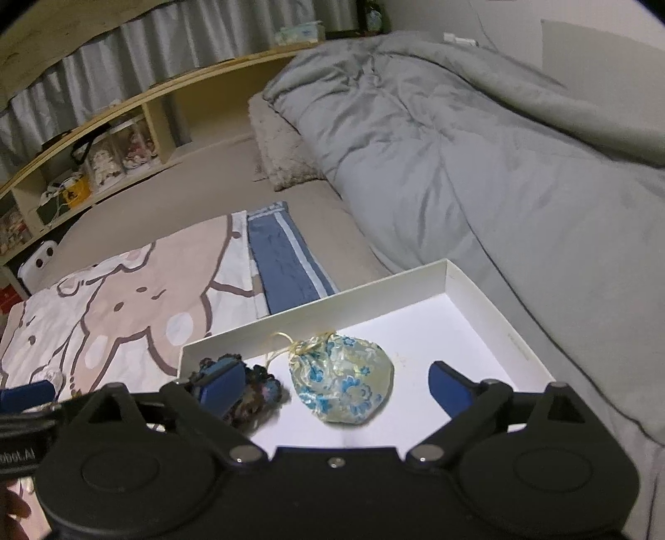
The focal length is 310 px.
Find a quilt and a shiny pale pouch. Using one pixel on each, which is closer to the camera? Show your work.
Quilt: pixel (478, 146), depth ≈ 34.2 cm
Shiny pale pouch: pixel (345, 386), depth ≈ 24.7 cm
Compare the depths: 24.7 < 34.2
Answer: shiny pale pouch
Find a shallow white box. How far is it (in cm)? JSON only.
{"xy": [478, 291], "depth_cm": 28.0}
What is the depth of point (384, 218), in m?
0.406
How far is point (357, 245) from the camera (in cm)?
47.3
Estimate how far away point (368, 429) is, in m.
0.246
